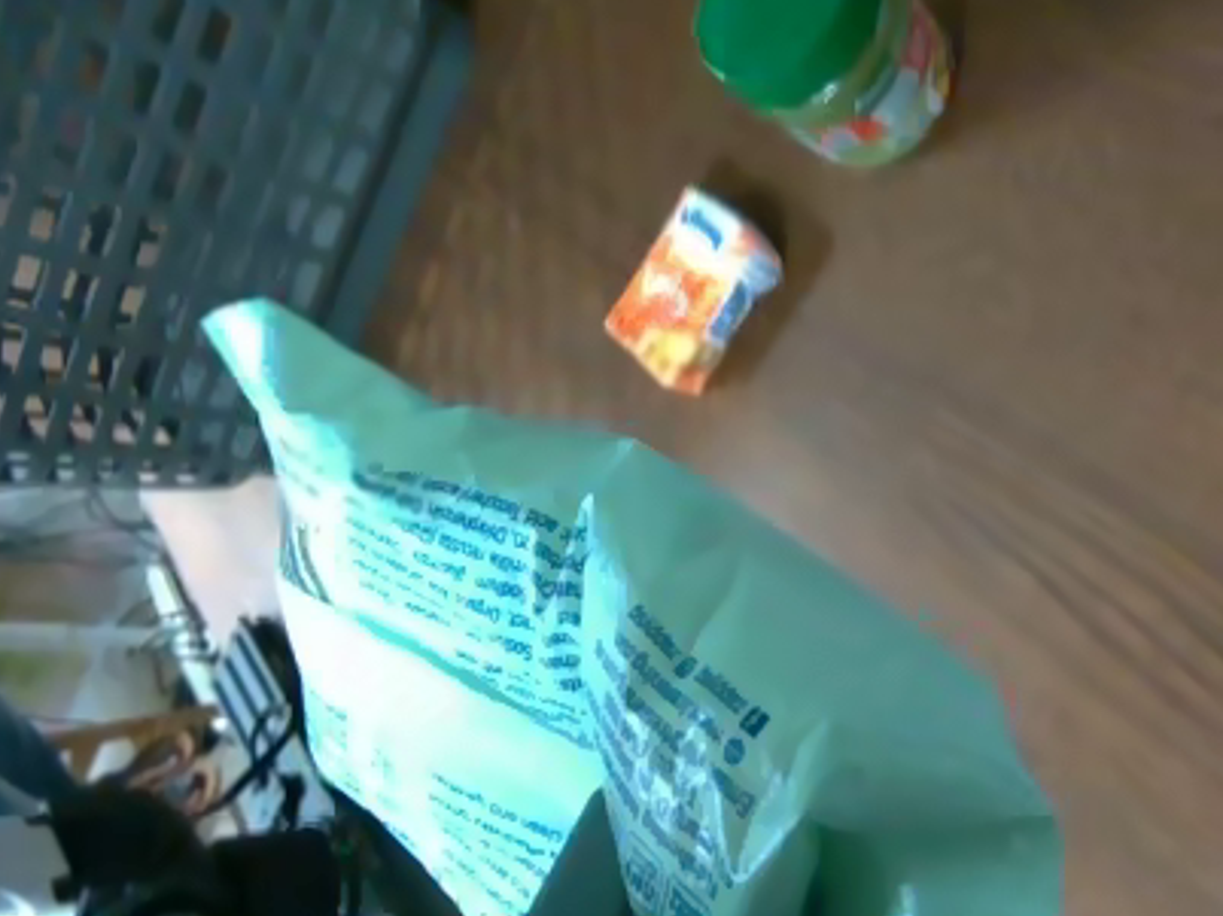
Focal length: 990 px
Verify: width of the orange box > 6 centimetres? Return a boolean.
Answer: True
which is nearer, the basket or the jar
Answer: The jar
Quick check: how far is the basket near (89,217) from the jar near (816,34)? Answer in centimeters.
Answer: 37.7 centimetres
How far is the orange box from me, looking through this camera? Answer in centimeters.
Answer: 42.5 centimetres
